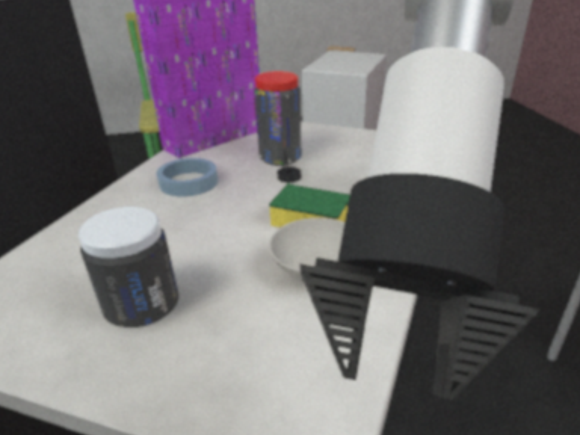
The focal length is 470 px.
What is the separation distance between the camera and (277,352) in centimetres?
47.0

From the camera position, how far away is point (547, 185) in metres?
2.572

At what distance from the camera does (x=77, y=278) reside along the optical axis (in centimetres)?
59.0

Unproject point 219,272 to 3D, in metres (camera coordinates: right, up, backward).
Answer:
(-0.086, -0.069, -0.590)

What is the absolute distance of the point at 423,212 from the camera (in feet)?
0.680

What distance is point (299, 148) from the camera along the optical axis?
85.5cm

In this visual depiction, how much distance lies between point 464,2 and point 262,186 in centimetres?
55.3

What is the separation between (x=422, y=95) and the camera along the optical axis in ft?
0.767

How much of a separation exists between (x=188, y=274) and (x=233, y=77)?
1.498 feet

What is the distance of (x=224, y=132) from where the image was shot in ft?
3.078

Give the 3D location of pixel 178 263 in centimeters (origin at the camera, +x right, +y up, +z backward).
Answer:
(-14.0, -6.0, -60.9)

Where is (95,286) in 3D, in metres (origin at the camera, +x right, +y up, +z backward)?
(-0.194, -0.070, -0.486)

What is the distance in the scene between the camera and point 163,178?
0.766m

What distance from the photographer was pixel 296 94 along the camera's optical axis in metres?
0.801
